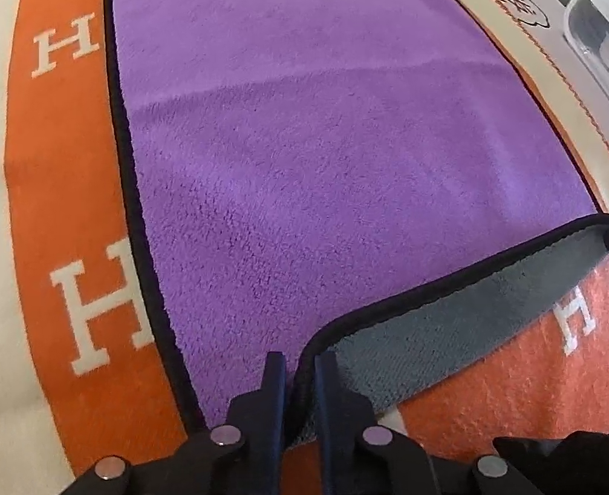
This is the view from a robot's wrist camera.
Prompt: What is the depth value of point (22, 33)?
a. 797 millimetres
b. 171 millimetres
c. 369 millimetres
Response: b

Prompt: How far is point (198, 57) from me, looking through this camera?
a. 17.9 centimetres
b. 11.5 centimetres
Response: a

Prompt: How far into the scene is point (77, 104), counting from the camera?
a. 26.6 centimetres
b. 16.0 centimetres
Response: b

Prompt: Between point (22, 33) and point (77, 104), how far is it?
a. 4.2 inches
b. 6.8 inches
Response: a

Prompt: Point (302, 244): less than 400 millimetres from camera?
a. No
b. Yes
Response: b

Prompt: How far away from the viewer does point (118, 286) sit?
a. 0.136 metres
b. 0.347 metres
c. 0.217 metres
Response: a

